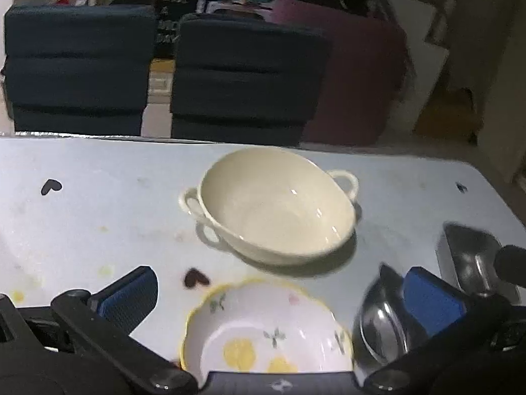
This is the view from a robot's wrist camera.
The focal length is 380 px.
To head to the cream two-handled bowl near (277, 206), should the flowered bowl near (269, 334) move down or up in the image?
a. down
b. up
b.
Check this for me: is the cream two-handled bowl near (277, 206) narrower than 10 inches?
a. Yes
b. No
a.
